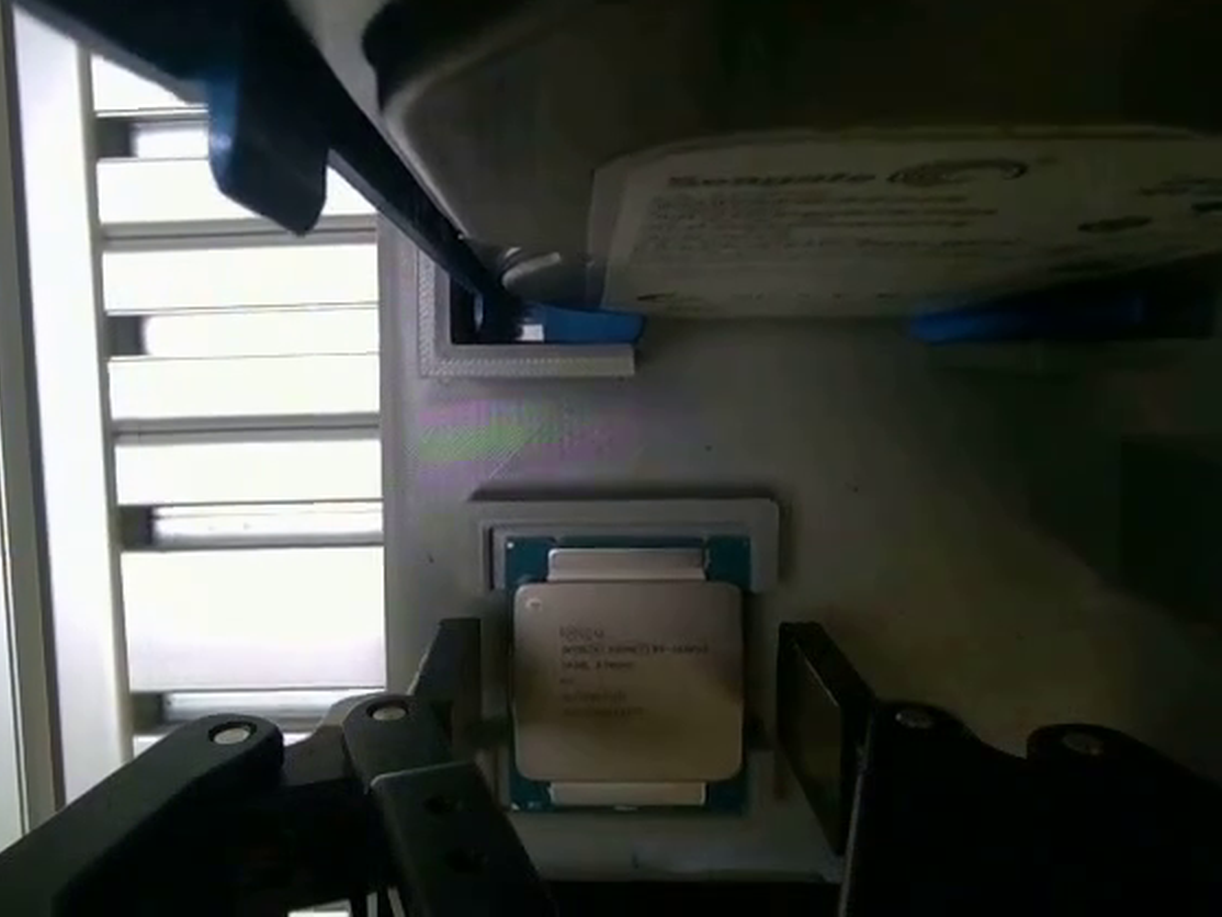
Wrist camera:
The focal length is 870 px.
### Tell me if the small square silver-topped cpu located at (630, 665) would slide into a 80 mm opening without touching the sides.
yep

### Find the depth of the small square silver-topped cpu located at (630, 665). A rough figure will do. Answer in a sentence.
Its depth is about 157 mm.

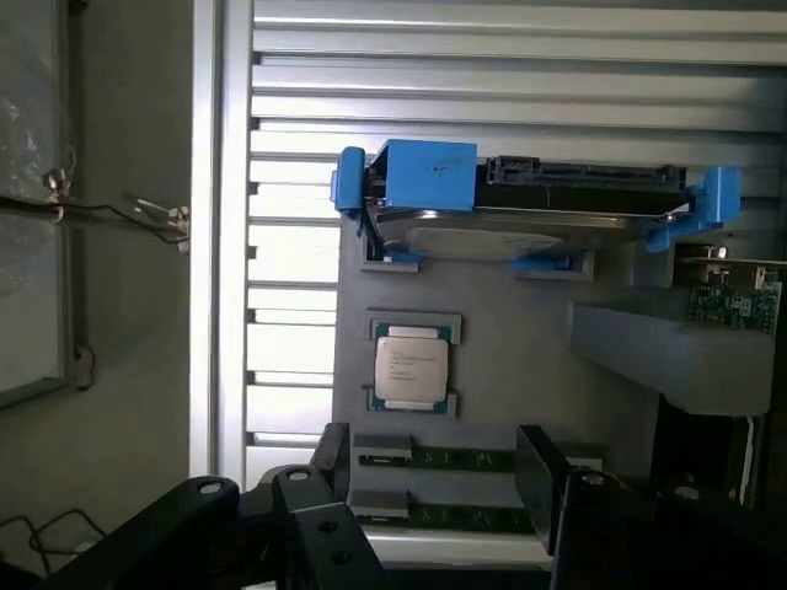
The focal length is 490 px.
### Find the depth of the small square silver-topped cpu located at (411, 365). A rough figure will do. Answer in a sentence.
Its depth is about 285 mm.

